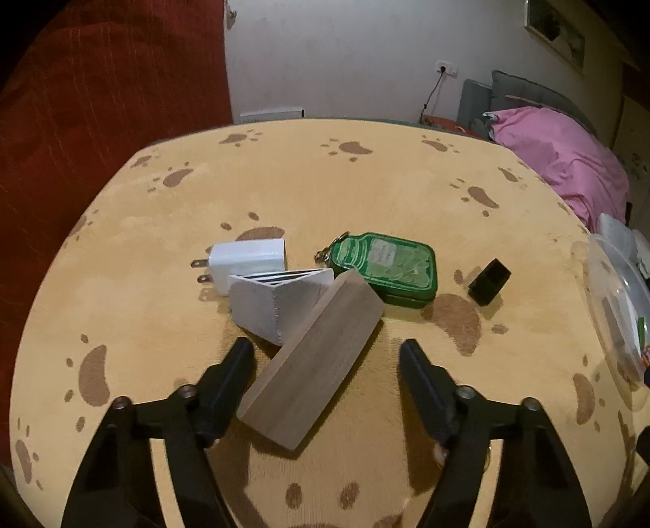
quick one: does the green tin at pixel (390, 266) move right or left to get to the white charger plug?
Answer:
Left
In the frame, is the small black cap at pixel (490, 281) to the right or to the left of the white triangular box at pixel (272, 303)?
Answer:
Right
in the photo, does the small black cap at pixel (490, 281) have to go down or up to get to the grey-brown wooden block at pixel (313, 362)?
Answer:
Down
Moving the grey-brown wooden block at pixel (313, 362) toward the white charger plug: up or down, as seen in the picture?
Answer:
Up
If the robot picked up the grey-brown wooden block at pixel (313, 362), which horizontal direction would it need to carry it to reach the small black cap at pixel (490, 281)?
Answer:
Right
